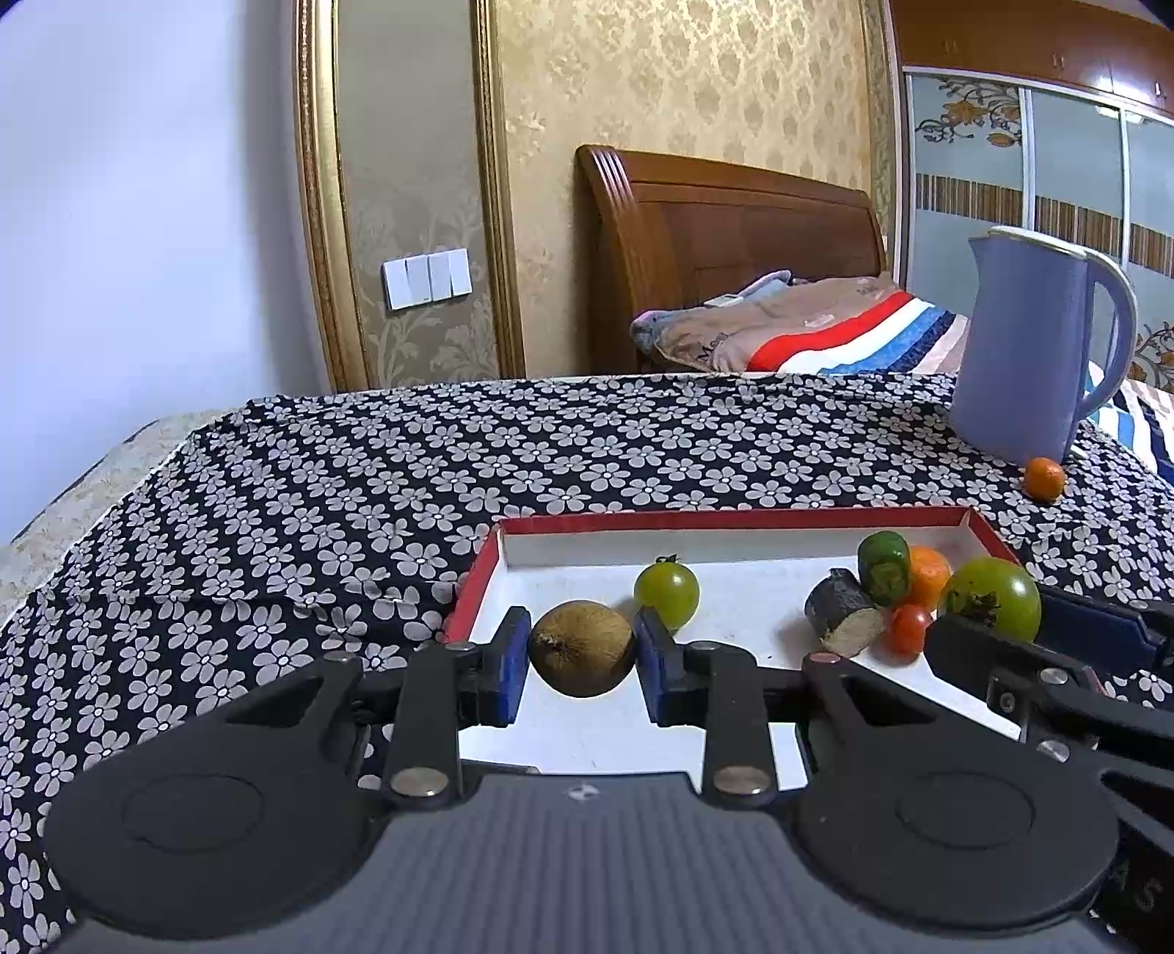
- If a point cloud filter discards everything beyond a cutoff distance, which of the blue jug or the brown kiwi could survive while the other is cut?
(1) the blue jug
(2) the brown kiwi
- 2
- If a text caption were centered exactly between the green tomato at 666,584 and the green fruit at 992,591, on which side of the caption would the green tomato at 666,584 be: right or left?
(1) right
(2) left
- 2
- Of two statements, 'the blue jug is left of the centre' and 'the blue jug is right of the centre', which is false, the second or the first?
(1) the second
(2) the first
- 2
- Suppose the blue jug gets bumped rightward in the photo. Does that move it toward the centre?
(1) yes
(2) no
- 2
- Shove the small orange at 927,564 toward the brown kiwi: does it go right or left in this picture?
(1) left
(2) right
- 1
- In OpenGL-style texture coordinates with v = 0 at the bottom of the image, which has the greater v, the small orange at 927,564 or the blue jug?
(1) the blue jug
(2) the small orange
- 1
